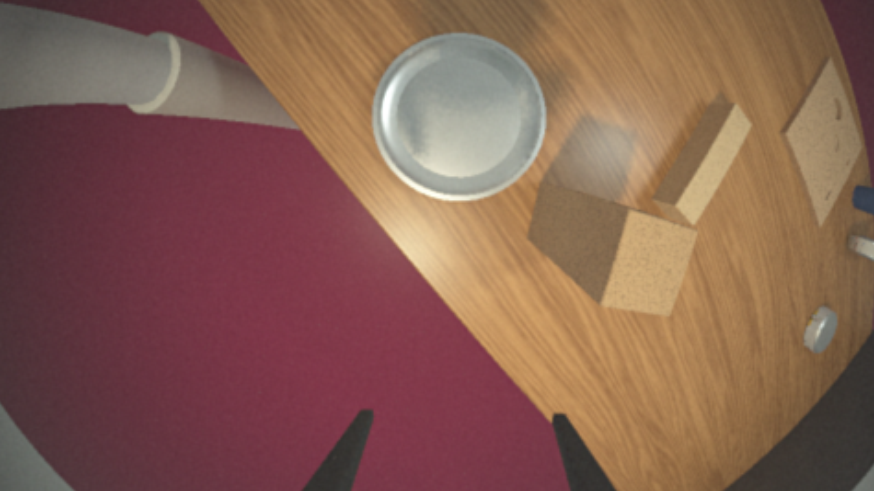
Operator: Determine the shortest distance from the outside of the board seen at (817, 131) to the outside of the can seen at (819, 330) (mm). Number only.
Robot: 174
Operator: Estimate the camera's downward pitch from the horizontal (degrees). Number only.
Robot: 76
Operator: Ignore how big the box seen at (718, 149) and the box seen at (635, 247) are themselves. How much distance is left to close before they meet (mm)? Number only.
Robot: 76
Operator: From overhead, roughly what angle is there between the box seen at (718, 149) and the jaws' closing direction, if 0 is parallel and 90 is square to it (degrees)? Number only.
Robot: 57
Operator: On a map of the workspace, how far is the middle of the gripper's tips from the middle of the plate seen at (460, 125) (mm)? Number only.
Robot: 127
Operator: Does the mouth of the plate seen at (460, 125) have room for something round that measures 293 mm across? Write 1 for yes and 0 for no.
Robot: 0
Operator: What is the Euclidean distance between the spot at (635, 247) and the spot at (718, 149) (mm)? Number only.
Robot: 228
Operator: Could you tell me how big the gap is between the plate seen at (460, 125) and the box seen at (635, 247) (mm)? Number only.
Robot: 21
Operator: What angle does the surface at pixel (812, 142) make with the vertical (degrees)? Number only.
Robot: 90
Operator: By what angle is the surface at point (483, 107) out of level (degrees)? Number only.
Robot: 0
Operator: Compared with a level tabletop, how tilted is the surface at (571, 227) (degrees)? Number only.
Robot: 90
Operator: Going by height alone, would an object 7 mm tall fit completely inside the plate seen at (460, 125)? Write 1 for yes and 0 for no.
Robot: 1
